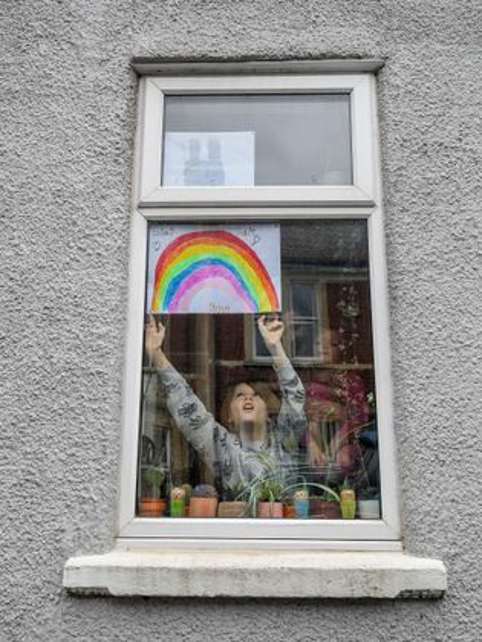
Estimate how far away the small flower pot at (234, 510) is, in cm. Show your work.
Edge pixels: (217, 509), (247, 509)
True size ~ 11.8 cm
Size in the image = 247 - 217 = 30 px
Focal length ~ 590 px
Distance = focal length * true size / size in the image = 590 * 11.8 / 30 = 232.1 cm
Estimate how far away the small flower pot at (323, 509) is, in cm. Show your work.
Edge pixels: (309, 509), (340, 509)
True size ~ 12.1 cm
Size in the image = 340 - 309 = 31 px
Distance = focal length * true size / size in the image = 590 * 12.1 / 31 = 230.3 cm
